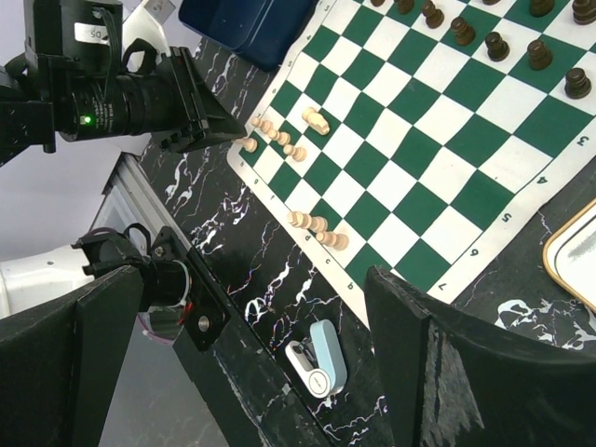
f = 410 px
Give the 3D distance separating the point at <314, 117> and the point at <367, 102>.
About 2.4 inches
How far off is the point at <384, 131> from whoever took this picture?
About 15.8 inches
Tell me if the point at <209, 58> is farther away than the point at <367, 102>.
Yes
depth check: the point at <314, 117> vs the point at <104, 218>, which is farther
The point at <104, 218>
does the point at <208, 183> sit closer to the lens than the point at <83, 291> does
No
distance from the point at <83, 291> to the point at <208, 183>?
About 18.3 inches
